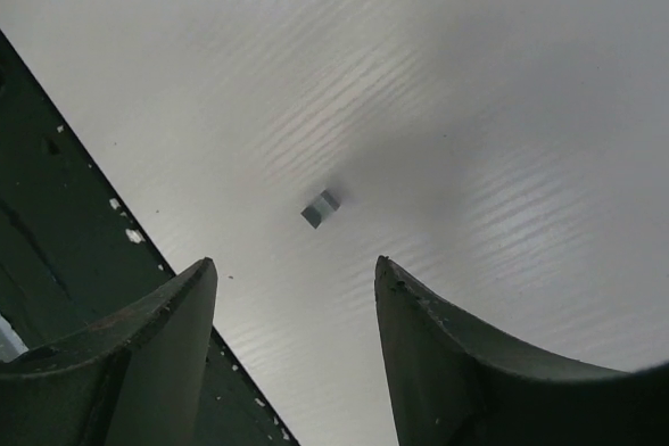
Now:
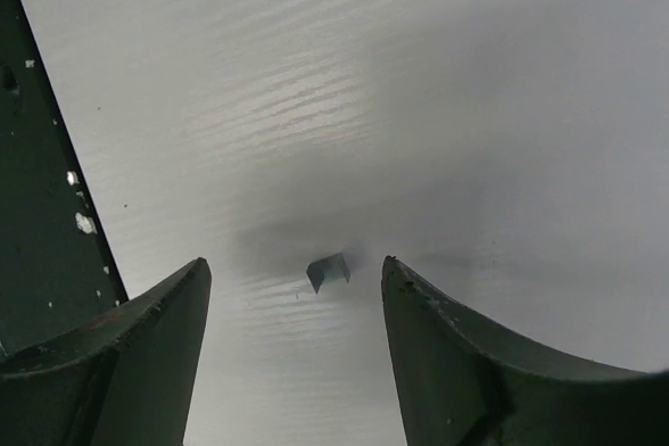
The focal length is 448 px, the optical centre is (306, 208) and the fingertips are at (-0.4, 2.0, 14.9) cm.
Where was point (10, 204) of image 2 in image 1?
[80, 239]
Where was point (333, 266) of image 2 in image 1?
[324, 203]
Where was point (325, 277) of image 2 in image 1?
[322, 216]
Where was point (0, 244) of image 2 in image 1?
[83, 272]
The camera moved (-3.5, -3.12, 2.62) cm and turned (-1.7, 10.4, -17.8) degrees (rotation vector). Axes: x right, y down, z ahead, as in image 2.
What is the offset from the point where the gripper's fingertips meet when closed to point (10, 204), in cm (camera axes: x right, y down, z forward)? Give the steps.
Match in image 1: (80, 239)
Lens distortion: small
Corrected for the turn = (80, 239) rotated by (1.7, -10.4, 17.8) degrees = (-29, 136)
Shift in y = 136 - 204 = -68 px
Pixels from centre = 136 - 208 = -72 px
Depth = (focal length × move down - pixels from centre × move ahead) / shift = (448 × (-3.12) - (-72) × 2.62) / (-68) = (-1397.76 - (-188.64)) / (-68) = -1209.12 / (-68) = 17.8 cm
Right of the camera = (x - centre x) × depth / focal length = (10 - 306) × 17.8 / 448 = -11.8 cm
Down from the camera = (y - centre y) × depth / focal length = (204 - 208) × 17.8 / 448 = -0.2 cm
From the fingertips = (right, down, depth) - fingertips = (-11.8, -0.2, 17.8) - (-0.4, 2.0, 14.9) = (-11.4, -2.2, 2.9) cm
Would closing now pinch that exact spot? no
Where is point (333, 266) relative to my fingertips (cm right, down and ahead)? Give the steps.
Match in image 1: (324, 203)
Lens distortion: small
Corrected for the turn = (324, 203) rotated by (1.7, -10.4, 17.8) degrees = (246, 183)
Shift in x = 246 - 333 = -87 px
Pixels from centre = 246 - 306 = -60 px
Depth = (focal length × move right - pixels from centre × move ahead) / shift = (448 × (-3.5) - (-60) × 2.62) / (-87) = (-1568 - (-157.2)) / (-87) = -1410.8 / (-87) = 16.2 cm
Right of the camera = (x - centre x) × depth / focal length = (333 - 306) × 16.2 / 448 = 1.0 cm
Down from the camera = (y - centre y) × depth / focal length = (266 - 208) × 16.2 / 448 = 2.1 cm
From the fingertips = (right, down, depth) - fingertips = (1.0, 2.1, 16.2) - (-0.4, 2.0, 14.9) = (1.4, 0.1, 1.3) cm
Would closing now pinch that exact spot? maybe
